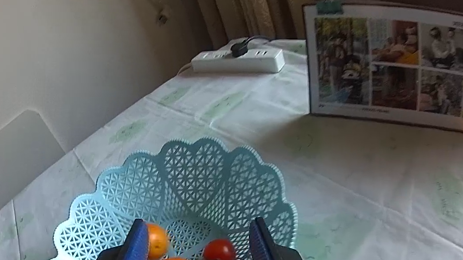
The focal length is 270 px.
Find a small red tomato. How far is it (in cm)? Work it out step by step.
Position in the image: (219, 253)
Endpoints: (202, 254), (235, 254)
Apparent size = 235 - 202 = 33 px
Physical size ≈ 2.7 cm
Distance from the camera = focal length * physical size / apparent size = 270 * 2.7 / 33 = 22.1 cm
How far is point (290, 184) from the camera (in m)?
0.265
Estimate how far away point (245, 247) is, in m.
0.220
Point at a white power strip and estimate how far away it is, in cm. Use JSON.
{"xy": [239, 60], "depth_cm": 48.2}
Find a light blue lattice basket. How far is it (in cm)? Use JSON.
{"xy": [193, 169], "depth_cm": 28.1}
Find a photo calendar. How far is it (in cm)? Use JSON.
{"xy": [410, 71], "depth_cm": 23.7}
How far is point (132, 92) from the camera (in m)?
0.821
